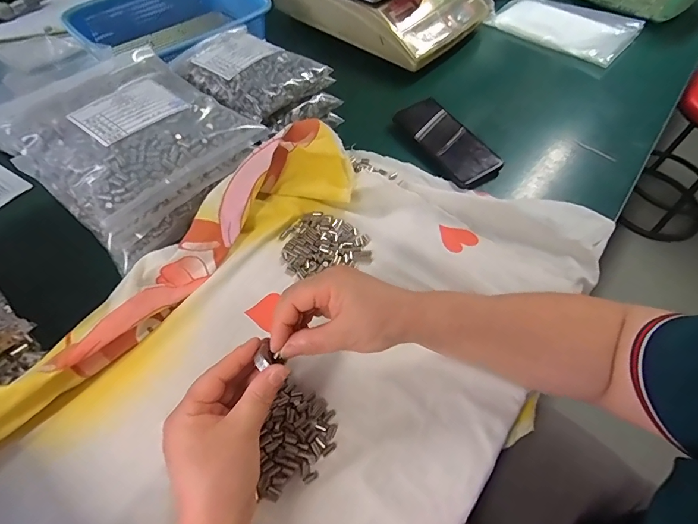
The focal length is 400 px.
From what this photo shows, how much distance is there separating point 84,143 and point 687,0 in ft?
3.329

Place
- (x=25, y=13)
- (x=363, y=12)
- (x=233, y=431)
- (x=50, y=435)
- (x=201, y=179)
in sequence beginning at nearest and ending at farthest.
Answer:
1. (x=233, y=431)
2. (x=50, y=435)
3. (x=201, y=179)
4. (x=363, y=12)
5. (x=25, y=13)

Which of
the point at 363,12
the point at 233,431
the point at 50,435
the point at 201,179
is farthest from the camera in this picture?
the point at 363,12

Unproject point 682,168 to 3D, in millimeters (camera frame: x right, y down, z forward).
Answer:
(1294, -366, 1473)

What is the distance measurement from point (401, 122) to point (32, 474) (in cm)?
54.8

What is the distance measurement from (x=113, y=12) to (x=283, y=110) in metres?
0.503

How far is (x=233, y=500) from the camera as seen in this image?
10.37 inches

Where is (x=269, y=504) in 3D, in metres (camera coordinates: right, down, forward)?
(-0.061, 0.187, 0.323)

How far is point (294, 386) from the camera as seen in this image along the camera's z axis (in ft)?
1.215

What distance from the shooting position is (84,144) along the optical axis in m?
0.386

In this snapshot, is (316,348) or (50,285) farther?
(50,285)

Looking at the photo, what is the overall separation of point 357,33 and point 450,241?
1.388 ft

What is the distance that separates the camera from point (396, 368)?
14.83 inches

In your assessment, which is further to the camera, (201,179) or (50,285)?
(50,285)

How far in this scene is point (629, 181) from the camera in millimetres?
521

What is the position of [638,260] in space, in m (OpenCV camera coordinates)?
(1.070, -0.006, 1.431)

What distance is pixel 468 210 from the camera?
1.539ft

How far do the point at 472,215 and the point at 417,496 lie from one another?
0.298 m

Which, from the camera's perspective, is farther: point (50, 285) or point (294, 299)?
point (50, 285)

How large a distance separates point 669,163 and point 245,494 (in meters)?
1.897

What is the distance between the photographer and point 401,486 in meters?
0.325

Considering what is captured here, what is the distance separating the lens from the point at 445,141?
553 millimetres

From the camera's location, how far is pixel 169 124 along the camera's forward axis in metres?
0.411
